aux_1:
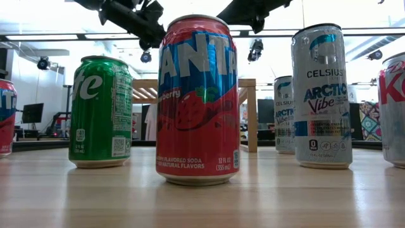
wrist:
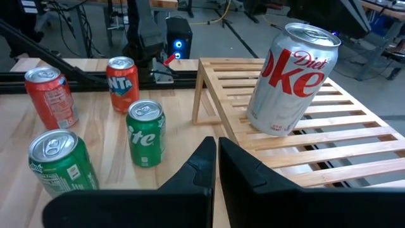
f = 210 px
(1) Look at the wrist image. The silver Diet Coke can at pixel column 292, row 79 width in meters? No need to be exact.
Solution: 0.06m
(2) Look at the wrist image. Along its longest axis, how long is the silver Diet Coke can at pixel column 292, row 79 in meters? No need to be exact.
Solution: 0.12m
